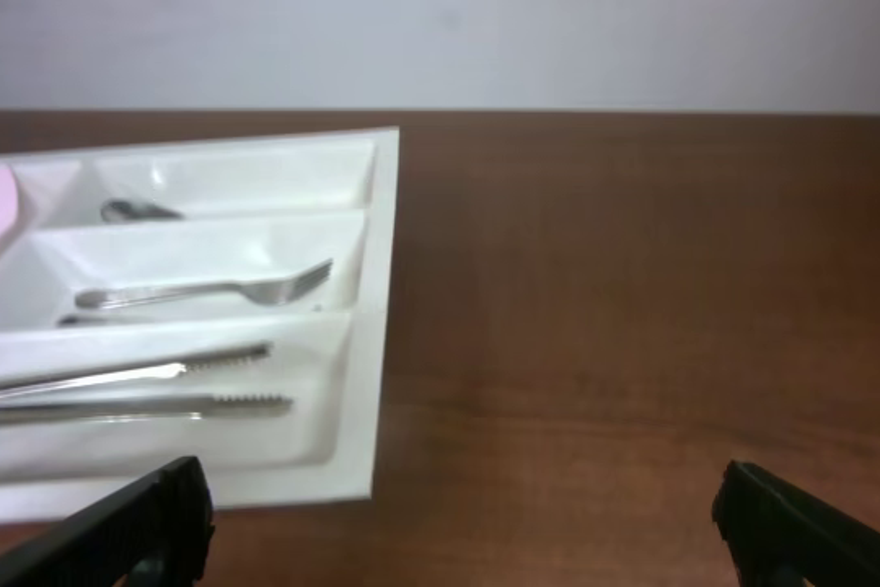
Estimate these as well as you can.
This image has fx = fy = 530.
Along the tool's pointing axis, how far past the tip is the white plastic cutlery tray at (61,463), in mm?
Around 151 mm to go.
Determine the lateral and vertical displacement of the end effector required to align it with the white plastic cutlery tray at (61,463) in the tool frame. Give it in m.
Shift 0.224 m to the left and 0.137 m down.
